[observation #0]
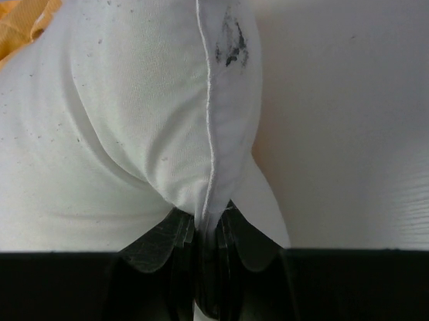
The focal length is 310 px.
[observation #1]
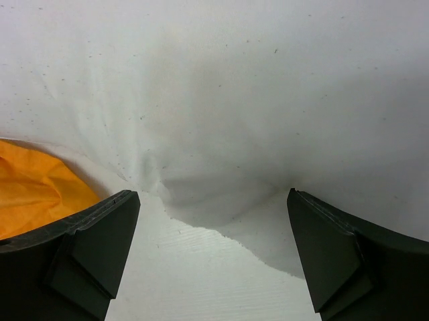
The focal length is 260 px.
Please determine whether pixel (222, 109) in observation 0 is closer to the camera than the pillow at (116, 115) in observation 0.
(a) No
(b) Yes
(b)
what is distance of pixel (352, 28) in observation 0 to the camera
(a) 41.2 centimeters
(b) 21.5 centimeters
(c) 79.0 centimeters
(b)
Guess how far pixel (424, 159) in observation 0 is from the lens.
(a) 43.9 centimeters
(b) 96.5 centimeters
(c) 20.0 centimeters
(c)
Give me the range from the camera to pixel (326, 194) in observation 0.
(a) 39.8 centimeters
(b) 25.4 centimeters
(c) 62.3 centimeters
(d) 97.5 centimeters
(b)
